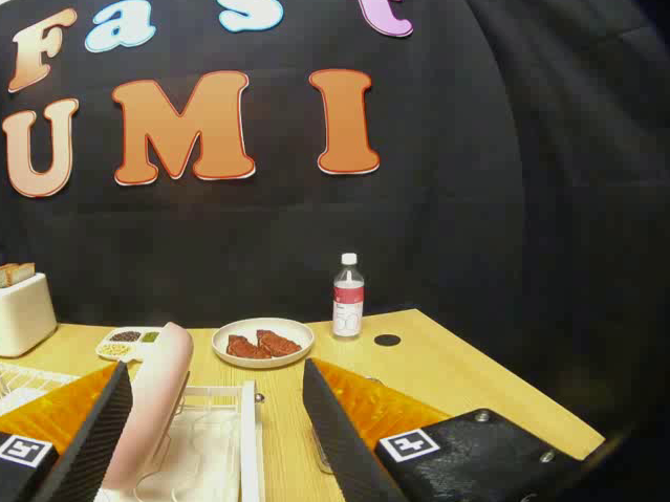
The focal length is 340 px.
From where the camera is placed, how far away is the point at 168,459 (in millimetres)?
277

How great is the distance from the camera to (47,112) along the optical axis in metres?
0.605

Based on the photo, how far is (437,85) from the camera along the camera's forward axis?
0.808m

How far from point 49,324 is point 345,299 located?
64.1 cm

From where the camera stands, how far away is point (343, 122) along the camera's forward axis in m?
0.778

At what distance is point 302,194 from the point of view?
2.575 ft

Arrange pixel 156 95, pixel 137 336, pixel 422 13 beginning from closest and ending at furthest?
pixel 137 336 → pixel 156 95 → pixel 422 13

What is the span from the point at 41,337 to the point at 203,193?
0.537 metres

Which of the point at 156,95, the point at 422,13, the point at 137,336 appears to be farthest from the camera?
the point at 422,13

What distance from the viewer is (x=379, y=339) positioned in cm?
68.2

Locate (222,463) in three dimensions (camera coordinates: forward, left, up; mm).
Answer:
(289, 91, -265)

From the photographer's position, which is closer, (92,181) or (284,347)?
(284,347)

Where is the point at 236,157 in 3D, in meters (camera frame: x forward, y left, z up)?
(0.739, 0.219, 0.247)

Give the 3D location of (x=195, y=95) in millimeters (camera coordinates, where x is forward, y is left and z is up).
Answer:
(693, 309, 429)

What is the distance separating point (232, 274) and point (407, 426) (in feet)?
2.404

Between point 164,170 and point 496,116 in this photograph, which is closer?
point 164,170

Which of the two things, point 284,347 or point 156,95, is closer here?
point 284,347

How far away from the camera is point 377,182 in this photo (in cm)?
81.8

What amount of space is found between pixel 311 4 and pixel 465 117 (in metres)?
0.537

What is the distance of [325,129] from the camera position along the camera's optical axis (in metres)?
0.772

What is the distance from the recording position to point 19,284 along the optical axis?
18.04 inches

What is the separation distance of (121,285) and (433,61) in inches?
42.90

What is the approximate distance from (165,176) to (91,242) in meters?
0.279
